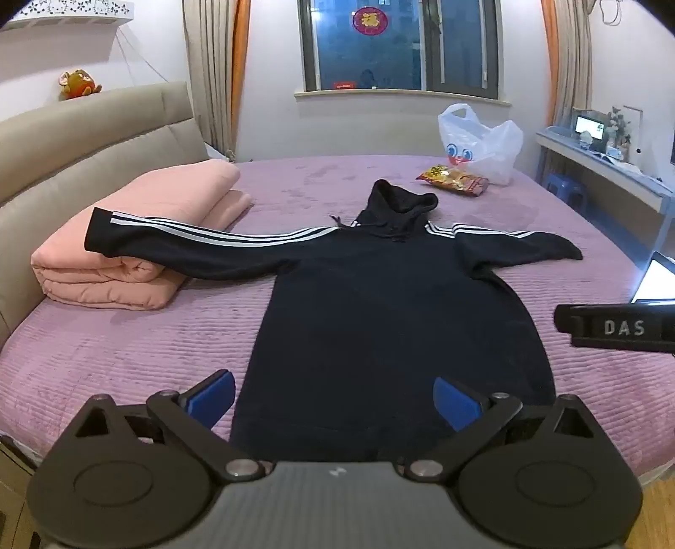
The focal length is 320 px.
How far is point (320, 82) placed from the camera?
2052 mm

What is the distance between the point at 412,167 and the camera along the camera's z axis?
4.758ft

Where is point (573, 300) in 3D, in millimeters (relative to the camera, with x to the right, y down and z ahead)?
(538, 5, 572)

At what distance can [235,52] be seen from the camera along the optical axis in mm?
1770

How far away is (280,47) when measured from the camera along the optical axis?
1.811m

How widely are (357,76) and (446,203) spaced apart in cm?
170.2

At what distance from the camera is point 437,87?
201.3 cm

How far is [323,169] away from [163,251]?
41.43 inches

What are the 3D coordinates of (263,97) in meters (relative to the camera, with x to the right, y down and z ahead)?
(-0.565, -1.563, 2.055)

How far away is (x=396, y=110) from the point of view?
2.079 m

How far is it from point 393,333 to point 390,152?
2128mm

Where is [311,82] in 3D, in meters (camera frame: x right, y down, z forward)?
(-0.198, -1.673, 2.041)

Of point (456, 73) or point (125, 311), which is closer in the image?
point (125, 311)

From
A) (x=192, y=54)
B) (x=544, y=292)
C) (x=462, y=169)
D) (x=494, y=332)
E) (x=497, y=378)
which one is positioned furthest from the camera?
(x=192, y=54)

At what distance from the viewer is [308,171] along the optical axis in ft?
4.745

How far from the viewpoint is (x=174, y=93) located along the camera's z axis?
1421mm

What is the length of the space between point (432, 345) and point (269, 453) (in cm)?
30.0

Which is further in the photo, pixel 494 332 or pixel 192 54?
pixel 192 54

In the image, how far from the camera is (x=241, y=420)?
1.301 ft

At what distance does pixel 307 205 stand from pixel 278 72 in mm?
1687

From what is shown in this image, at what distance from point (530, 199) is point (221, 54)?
2.269m

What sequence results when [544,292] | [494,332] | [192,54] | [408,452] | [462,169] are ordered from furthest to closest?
[192,54], [462,169], [544,292], [494,332], [408,452]

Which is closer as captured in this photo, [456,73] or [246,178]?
[246,178]
